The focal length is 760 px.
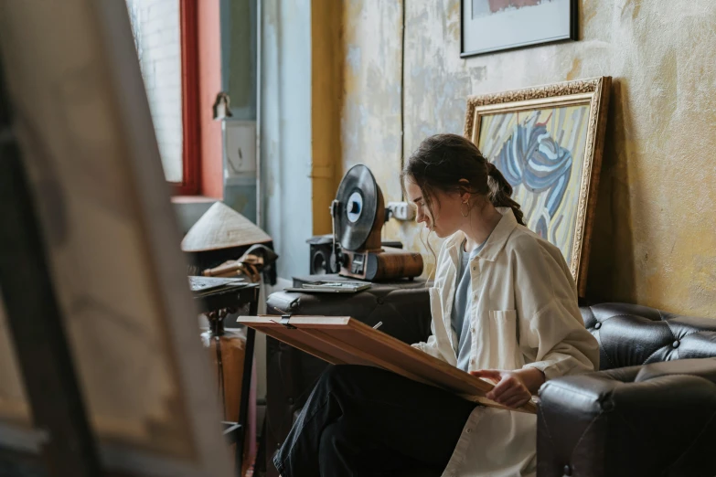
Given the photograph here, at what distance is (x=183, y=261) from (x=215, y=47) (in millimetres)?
4400

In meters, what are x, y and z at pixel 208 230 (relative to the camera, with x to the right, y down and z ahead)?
(-0.73, -0.04, 3.74)

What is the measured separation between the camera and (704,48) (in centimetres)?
215

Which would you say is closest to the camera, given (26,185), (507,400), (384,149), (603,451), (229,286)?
(26,185)

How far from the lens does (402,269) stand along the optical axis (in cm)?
303

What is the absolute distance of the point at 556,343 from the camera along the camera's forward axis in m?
1.82

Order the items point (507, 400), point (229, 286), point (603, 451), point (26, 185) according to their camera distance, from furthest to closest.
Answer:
point (229, 286)
point (507, 400)
point (603, 451)
point (26, 185)

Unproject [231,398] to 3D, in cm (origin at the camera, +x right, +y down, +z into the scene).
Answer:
(-55, 70, 330)

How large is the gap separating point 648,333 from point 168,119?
3644 millimetres

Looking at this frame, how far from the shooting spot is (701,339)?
193cm

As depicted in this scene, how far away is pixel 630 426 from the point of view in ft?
4.49

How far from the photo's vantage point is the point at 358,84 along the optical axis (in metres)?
3.95

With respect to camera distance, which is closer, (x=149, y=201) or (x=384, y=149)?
(x=149, y=201)

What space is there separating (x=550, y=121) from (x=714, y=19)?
0.65 m

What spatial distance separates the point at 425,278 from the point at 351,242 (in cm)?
37

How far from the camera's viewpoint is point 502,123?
9.38 feet

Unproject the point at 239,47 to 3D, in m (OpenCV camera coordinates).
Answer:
(-0.71, -1.15, 4.57)

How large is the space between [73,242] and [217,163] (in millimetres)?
4358

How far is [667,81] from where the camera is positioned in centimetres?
226

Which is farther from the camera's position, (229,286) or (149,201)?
(229,286)

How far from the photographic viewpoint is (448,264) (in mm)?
2238

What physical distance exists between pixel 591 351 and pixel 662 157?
78cm
